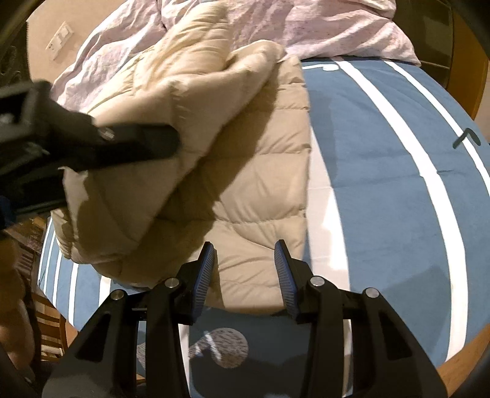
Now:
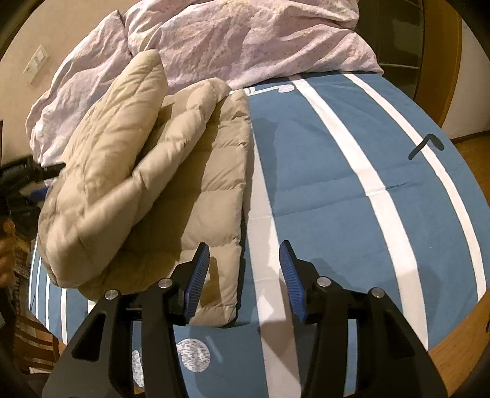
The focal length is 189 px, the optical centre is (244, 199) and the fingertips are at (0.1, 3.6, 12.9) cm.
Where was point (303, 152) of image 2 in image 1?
[357, 127]
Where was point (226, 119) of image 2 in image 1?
[282, 83]
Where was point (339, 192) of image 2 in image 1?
[395, 170]
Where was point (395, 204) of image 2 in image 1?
[446, 189]
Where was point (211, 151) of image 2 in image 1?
[271, 111]
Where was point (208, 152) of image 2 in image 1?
[267, 113]
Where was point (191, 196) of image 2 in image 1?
[249, 158]
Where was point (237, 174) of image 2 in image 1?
[304, 139]
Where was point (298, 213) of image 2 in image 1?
[358, 187]
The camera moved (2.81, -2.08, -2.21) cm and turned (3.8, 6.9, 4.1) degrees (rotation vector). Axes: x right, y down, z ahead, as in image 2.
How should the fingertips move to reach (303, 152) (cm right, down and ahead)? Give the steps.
In image 1: (357, 127)
Lens distortion: too large to triangulate
Depth ≈ 21.5 cm
Right of the camera ≈ 7.1 cm
Down from the camera ≈ -5.6 cm
From the fingertips = (right, down, depth) − fingertips = (7.1, -5.6, 21.5) − (0.1, 3.6, 12.9) = (7.0, -9.2, 8.6) cm
Would closing now pinch that exact spot? no
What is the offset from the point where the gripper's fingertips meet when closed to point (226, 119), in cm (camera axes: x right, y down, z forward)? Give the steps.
In image 1: (282, 83)
Lens distortion: too large to triangulate
Depth ≈ 17.9 cm
Right of the camera ≈ -1.9 cm
Down from the camera ≈ -8.1 cm
From the fingertips = (right, down, depth) − fingertips = (-1.9, -8.1, 17.9) − (0.1, 3.6, 12.9) = (-2.0, -11.7, 5.0) cm
Would closing now pinch that exact spot? no
